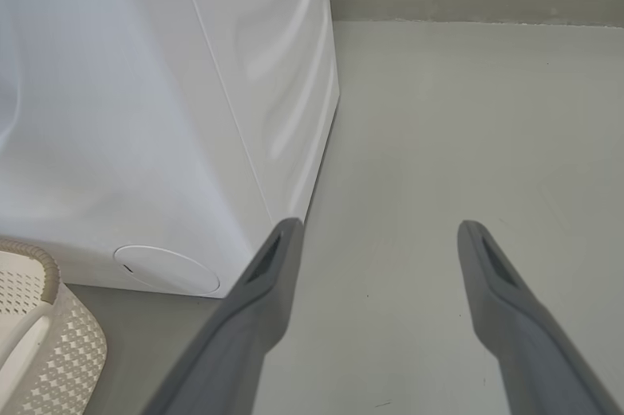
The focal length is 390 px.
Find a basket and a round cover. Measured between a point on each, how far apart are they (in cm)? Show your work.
Basket: pixel (73, 350), depth ≈ 35.0 cm
Round cover: pixel (163, 268), depth ≈ 39.0 cm
Offset in the image plane ≈ 9.6 cm
Depth offset = 39.0 − 35.0 = 4.0 cm
Total distance = √(offset in the image plane² + depth offset²) = √(9.6² + 4.0²) = 10.4 cm
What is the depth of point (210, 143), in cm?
26.4
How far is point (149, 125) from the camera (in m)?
0.242
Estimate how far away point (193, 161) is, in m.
0.264
